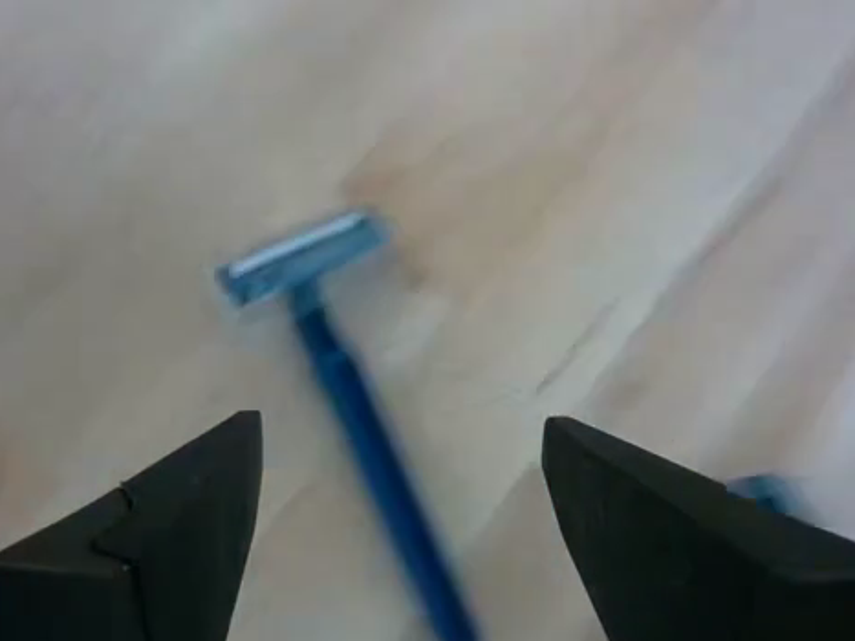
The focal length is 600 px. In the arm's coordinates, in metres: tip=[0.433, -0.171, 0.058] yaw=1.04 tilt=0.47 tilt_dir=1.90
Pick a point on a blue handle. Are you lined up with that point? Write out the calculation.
Blue handle: at (339, 374)
Going straight down, the gripper lands at: (353, 418)
Error right in the image ≈ -0.003 m
Error up in the image ≈ 0.011 m
Image right, in the arm's axes = (cos(yaw), sin(yaw)) = (cos(1.04), sin(1.04)) = (0.506, 0.862)
Image up, in the arm's axes = (-sin(yaw), cos(yaw)) = (-0.862, 0.506)
Move = error right × image right + error up × image up = -0.003 × (0.506, 0.862) + 0.011 × (-0.862, 0.506) = (-0.011, 0.003) m
New position = tip + move = (0.433, -0.171) + (-0.011, 0.003) = (0.422, -0.168) m
Length of the move = √((-0.011)² + 0.003²) = 0.011 m
Lined up (within 0.02 m)? 0.011 < 0.02, so yes
